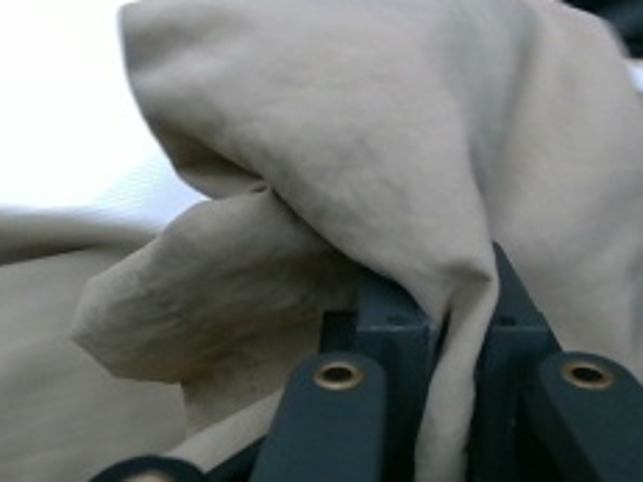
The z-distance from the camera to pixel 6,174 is 359 mm.
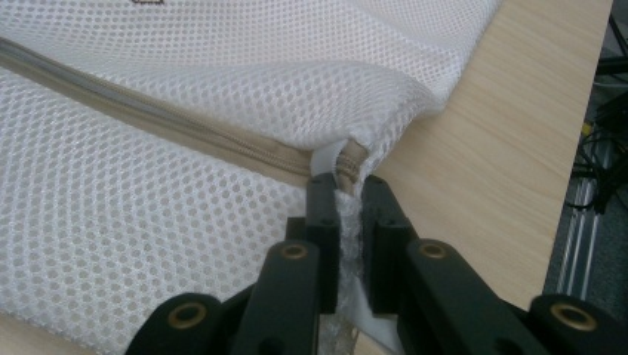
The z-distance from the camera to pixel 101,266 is 117 mm.
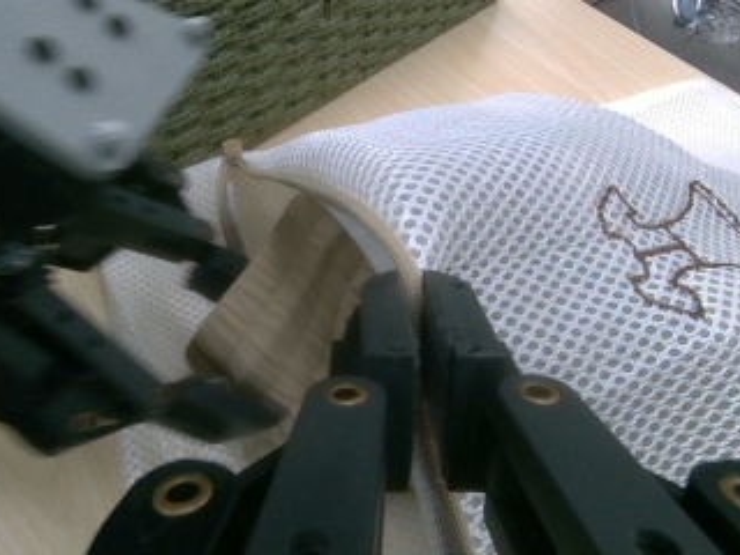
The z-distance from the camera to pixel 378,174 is 135 mm.
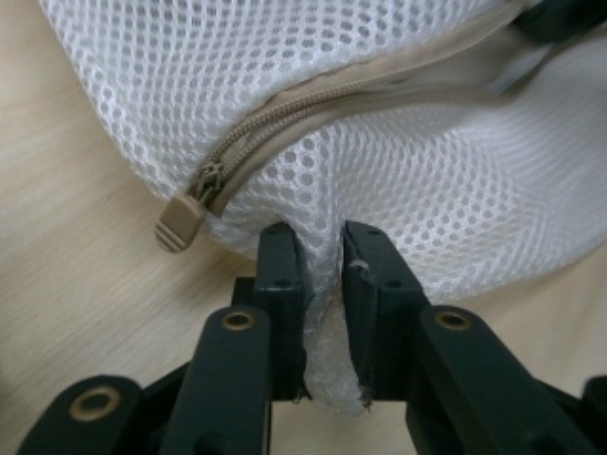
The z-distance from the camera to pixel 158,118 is 99 mm.
